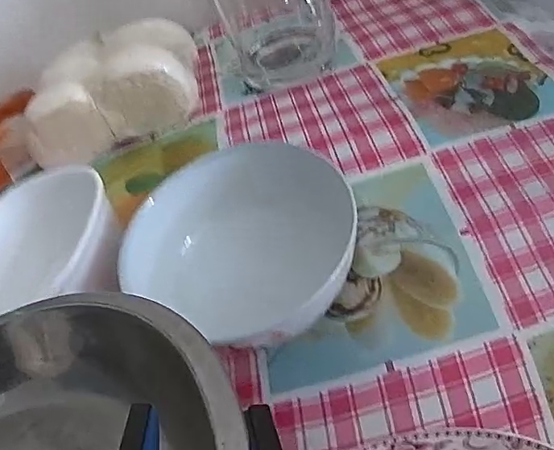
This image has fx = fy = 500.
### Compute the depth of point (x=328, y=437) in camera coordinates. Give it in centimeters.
20 centimeters.

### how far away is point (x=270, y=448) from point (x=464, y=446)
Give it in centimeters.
11 centimeters.

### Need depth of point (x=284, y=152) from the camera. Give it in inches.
10 inches.

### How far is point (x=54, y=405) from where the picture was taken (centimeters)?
16 centimeters.

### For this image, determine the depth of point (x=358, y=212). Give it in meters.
0.28 meters.

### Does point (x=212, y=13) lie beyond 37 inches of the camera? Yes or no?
No.

